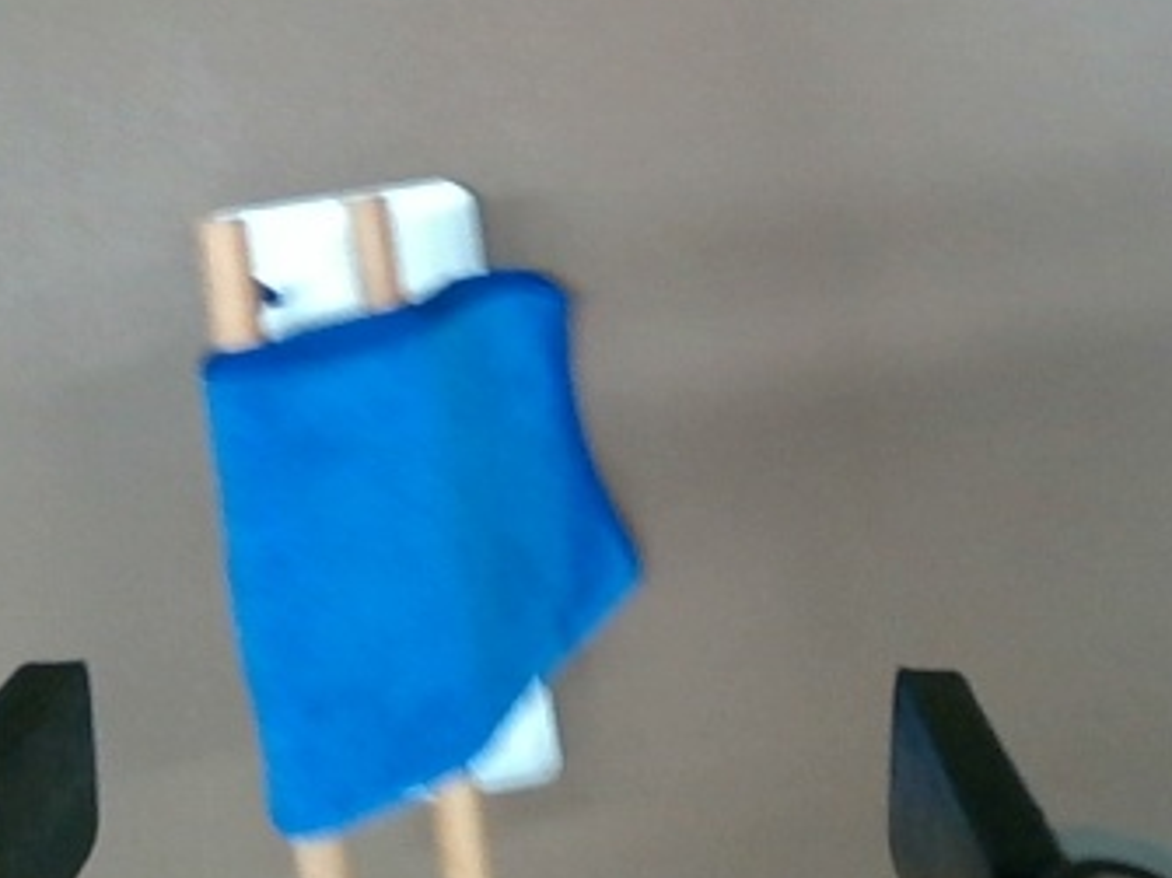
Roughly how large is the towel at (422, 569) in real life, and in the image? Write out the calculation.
Actual span ≈ 15.0 cm
Opposite edges: (357, 318), (472, 758)
Span in the image = √((472 − 357)² + (758 − 318)²) = 455 px
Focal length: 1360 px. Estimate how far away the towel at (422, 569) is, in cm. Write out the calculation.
Distance from the camera = focal length × actual span / span in the image = 1360 × 15.0 / 455 = 44.8 cm
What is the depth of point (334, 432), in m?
0.423
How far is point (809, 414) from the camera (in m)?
0.550
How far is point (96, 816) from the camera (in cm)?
15.3
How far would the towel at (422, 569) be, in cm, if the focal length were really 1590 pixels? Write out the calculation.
Distance from the camera = focal length × actual span / span in the image = 1590 × 15.0 / 455 = 52.4 cm
